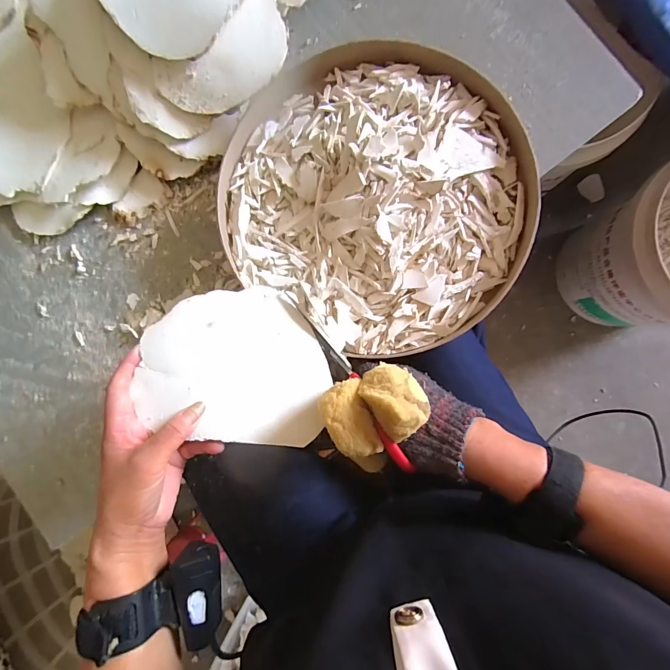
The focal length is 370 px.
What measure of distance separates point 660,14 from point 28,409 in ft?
3.133

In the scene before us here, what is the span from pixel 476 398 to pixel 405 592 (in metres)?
0.209

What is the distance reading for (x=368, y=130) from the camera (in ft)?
1.164

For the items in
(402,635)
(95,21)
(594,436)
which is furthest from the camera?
(594,436)

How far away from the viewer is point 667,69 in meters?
0.519

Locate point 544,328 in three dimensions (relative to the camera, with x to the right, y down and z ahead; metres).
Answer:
(0.504, -0.016, 0.886)

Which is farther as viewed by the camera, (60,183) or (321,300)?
(60,183)

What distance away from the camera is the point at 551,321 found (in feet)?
2.892

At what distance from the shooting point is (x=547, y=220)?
853 millimetres

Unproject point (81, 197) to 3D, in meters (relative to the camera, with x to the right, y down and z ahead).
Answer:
(-0.287, -0.155, 0.417)

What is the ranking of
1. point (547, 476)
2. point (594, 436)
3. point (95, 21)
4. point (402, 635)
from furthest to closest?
point (594, 436), point (95, 21), point (547, 476), point (402, 635)

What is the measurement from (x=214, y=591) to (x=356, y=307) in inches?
10.72

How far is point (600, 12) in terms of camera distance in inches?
21.96

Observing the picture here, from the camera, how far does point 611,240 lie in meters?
0.656

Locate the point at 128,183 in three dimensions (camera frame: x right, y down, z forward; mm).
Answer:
(-234, -172, 419)

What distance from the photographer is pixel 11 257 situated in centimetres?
45.0

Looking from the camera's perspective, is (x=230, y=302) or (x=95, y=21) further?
(x=95, y=21)

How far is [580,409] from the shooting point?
860 mm

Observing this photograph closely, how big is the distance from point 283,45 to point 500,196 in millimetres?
259

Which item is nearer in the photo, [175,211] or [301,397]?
[301,397]

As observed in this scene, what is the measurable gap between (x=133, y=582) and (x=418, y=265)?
359 millimetres

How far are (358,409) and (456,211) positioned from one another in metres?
0.221

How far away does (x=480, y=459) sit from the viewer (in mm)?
276
